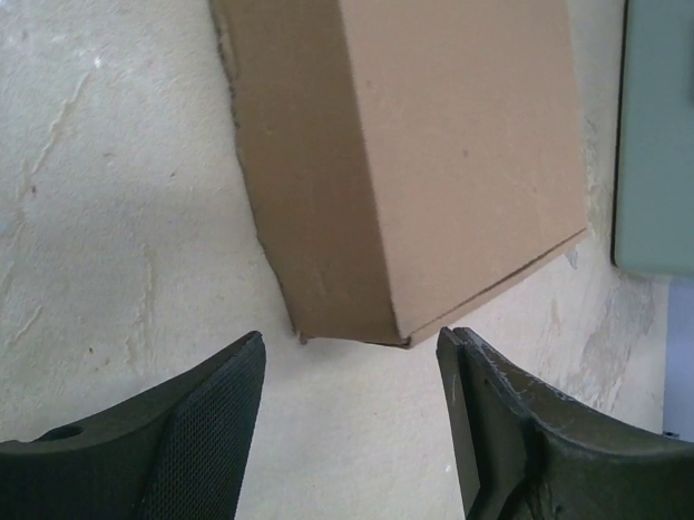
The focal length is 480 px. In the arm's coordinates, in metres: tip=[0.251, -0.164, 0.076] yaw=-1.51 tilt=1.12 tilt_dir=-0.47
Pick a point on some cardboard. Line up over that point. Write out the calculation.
Cardboard: at (403, 82)
Where the gripper would land: (245, 321)
Gap right in the image ≈ 0.023 m
Gap up in the image ≈ 0.088 m
Image right, in the arm's axes = (cos(yaw), sin(yaw)) = (cos(-1.51), sin(-1.51)) = (0.061, -0.998)
Image up, in the arm's axes = (-sin(yaw), cos(yaw)) = (0.998, 0.061)
Move = gap right * image right + gap up * image up = 0.023 * (0.061, -0.998) + 0.088 * (0.998, 0.061) = (0.089, -0.018) m
Target = tip + move = (0.251, -0.164) + (0.089, -0.018) = (0.340, -0.182) m
Distance to move = sqrt(0.089^2 + (-0.018)^2) = 0.091 m
Lined up before the move (within 0.02 m)? 0.091 >= 0.02, so no
